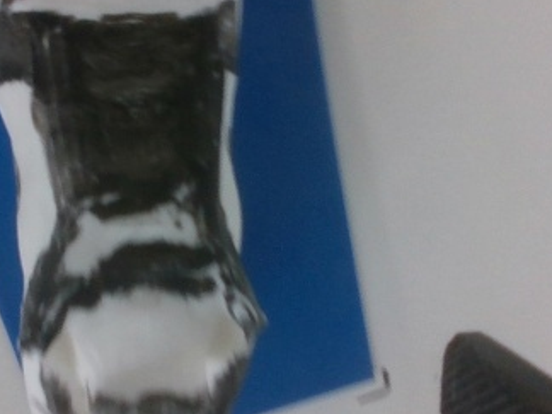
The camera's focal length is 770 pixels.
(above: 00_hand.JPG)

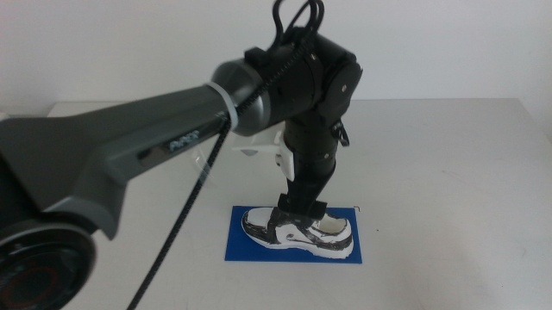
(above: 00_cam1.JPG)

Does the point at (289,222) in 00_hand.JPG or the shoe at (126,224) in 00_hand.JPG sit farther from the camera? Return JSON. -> {"answer": "point at (289,222) in 00_hand.JPG"}
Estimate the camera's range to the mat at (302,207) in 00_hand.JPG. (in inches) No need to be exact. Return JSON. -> {"answer_in": 8}
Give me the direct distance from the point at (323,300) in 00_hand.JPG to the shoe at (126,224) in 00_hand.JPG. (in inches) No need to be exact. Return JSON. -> {"answer_in": 4}
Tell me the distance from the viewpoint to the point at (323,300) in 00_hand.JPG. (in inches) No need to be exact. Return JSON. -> {"answer_in": 9}
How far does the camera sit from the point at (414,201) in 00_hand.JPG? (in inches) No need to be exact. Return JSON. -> {"answer_in": 9}
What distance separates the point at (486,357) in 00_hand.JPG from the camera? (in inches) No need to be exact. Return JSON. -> {"answer_in": 4}
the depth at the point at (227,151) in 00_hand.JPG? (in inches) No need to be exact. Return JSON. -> {"answer_in": 7}
